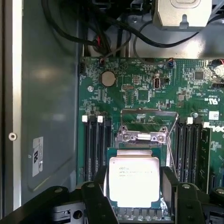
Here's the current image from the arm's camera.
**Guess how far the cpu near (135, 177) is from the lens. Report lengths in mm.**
135 mm

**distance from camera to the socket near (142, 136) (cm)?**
24.6 cm

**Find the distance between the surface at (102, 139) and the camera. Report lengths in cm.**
25.5 cm

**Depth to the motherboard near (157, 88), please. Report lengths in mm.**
246 mm

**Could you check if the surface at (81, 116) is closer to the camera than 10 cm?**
no

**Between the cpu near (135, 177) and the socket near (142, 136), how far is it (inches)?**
4.5 in

